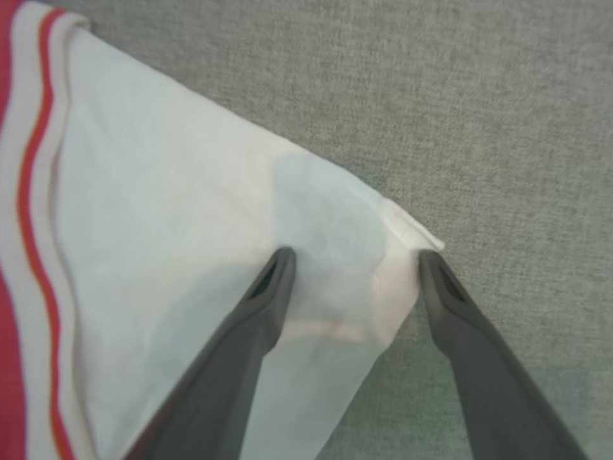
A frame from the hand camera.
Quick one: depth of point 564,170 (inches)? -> 3.5in
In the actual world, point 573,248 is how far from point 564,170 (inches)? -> 1.0in
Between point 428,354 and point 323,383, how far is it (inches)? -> 1.4in
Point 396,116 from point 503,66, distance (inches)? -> 1.4in
